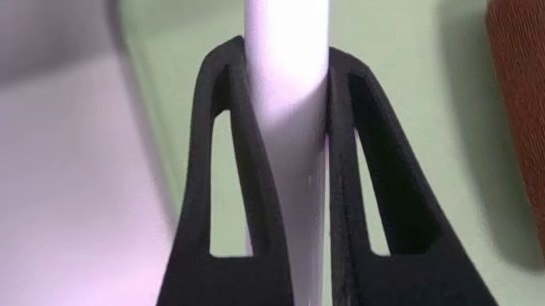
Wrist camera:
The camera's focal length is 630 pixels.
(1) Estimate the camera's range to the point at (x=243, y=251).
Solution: 268 millimetres.
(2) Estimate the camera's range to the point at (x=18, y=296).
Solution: 268 millimetres.
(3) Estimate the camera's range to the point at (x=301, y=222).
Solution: 131 millimetres.
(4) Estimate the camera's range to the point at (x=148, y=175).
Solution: 271 millimetres.
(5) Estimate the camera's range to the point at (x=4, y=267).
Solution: 269 millimetres.
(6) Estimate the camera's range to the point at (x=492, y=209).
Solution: 274 millimetres.
